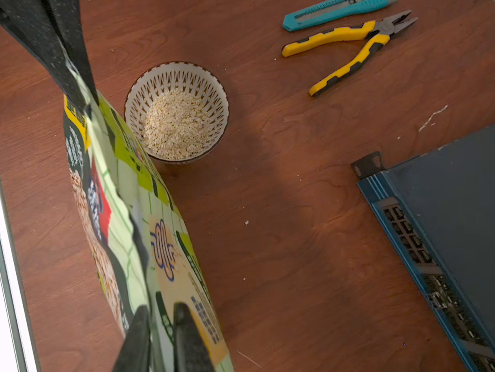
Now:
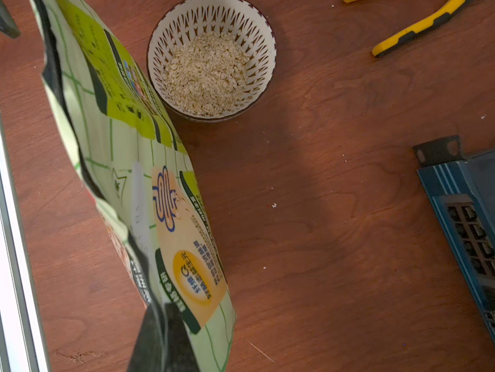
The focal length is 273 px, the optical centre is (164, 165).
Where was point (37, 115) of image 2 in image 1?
[31, 159]
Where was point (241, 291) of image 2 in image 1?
[225, 303]
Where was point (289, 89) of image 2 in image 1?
[248, 124]
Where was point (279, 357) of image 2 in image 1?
[265, 361]
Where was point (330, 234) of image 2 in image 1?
[296, 243]
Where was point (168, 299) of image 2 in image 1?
moved
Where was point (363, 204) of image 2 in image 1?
[319, 215]
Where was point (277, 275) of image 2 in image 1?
[255, 284]
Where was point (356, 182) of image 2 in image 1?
[311, 197]
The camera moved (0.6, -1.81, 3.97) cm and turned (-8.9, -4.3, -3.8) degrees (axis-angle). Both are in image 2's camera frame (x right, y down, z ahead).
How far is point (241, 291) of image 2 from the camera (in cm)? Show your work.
In image 1: (225, 303)
Lens distortion: small, but non-square pixels can throw off triangulation
Estimated depth ≈ 26.2 cm
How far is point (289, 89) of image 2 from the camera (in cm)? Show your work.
In image 1: (248, 124)
Lens distortion: small
With the camera's turn undone = (248, 124) rotated by (8.9, 4.3, 3.8) degrees = (279, 84)
Parallax in x = 279 - 289 = -10 px
Pixels from centre = 279 - 164 = 115 px
Depth = (focal length * move right - pixels from centre * move ahead) / parallax = (273 * 0.6 - 115 * 3.97) / (-10) = (163.8 - 456.55) / (-10) = -292.75 / (-10) = 29.3 cm
